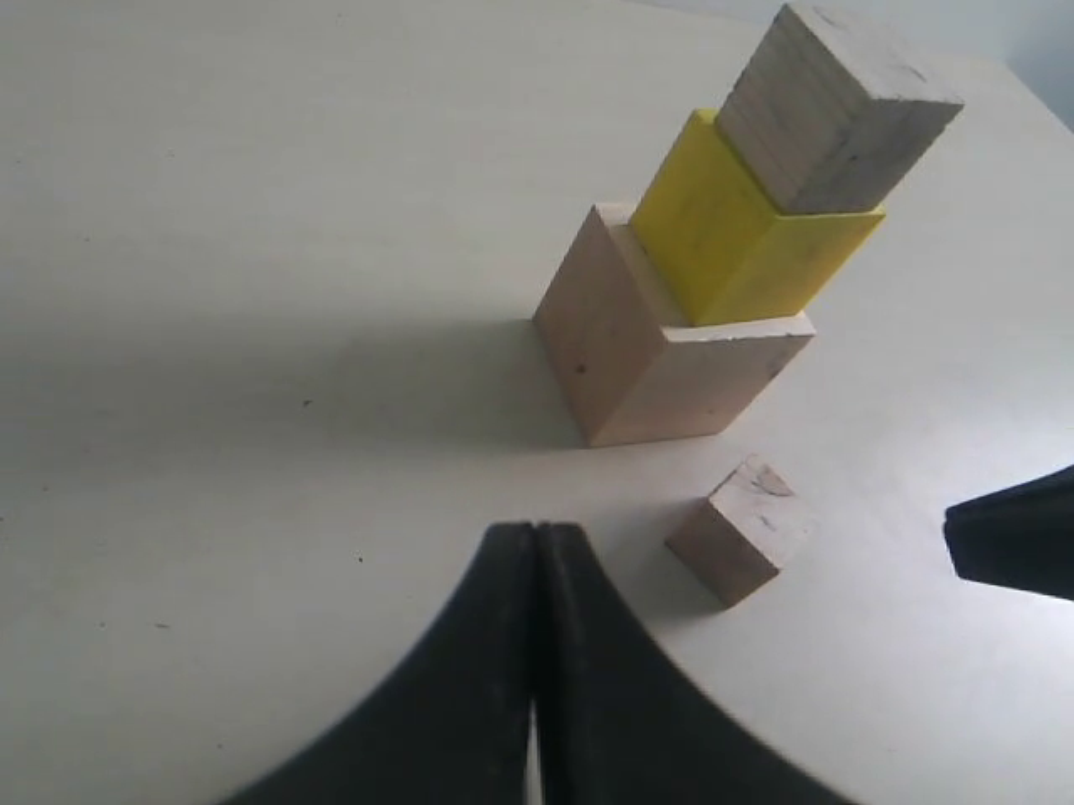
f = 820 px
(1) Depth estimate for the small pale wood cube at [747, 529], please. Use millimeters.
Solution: roughly 329 millimeters
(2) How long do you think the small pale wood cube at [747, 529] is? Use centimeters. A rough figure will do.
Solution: roughly 5 centimeters
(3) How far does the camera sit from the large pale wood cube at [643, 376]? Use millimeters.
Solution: roughly 335 millimeters
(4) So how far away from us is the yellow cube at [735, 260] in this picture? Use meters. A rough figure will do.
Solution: roughly 0.30 meters
